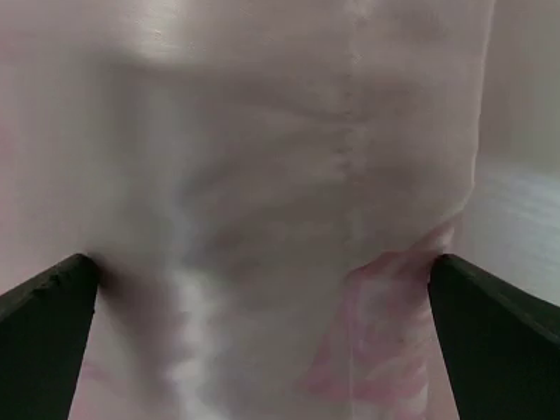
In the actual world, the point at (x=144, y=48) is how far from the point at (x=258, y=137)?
about 1.3 in

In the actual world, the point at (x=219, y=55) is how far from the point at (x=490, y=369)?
about 3.4 in

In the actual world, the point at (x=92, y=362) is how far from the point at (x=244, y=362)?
about 2.0 in

